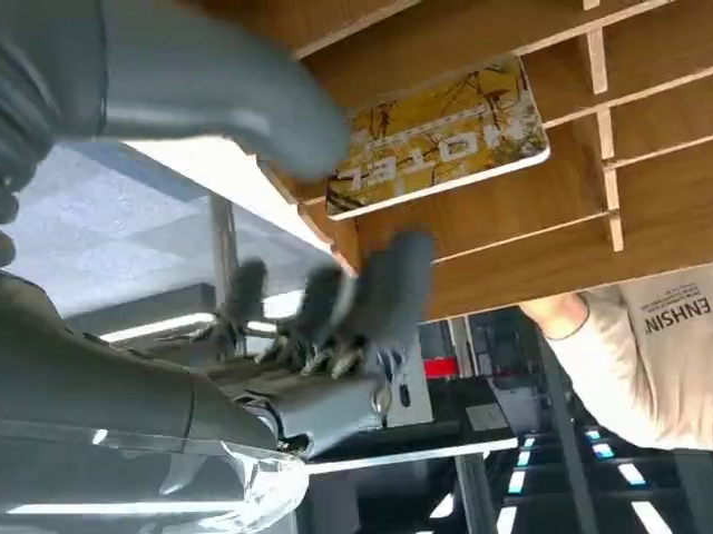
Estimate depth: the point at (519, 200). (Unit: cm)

It's roughly 18 cm from the lens.

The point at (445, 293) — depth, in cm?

That's 22 cm.

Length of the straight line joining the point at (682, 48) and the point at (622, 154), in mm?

Just about 33 mm.

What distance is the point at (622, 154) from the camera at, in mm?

About 148 mm from the camera.

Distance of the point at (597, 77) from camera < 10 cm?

no

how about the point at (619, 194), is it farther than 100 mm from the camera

yes

